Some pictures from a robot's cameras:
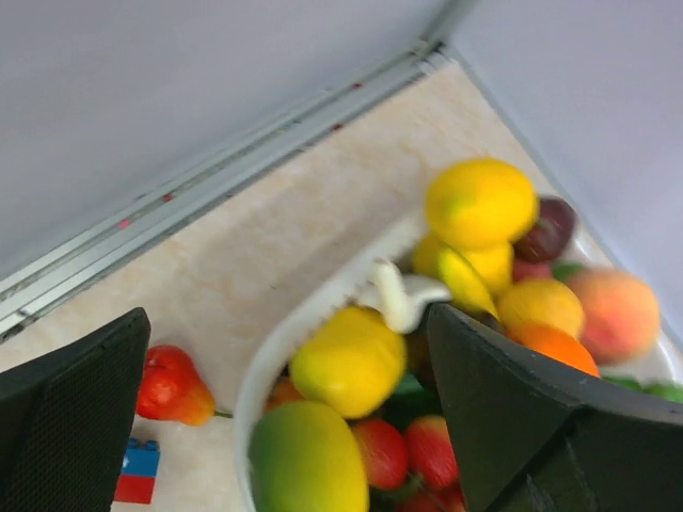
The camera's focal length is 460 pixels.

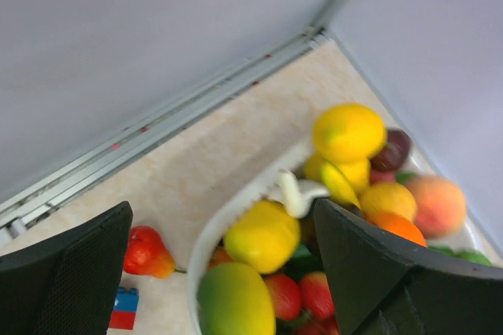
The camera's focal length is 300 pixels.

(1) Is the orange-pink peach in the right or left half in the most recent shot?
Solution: right
